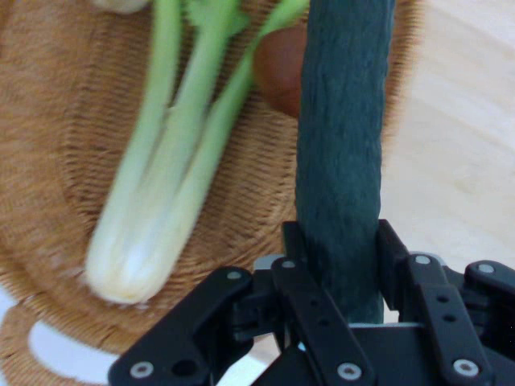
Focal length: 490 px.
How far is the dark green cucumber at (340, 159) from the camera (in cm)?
17.5
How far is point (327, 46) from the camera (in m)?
0.173
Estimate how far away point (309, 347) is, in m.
0.103
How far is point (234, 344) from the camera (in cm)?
14.3
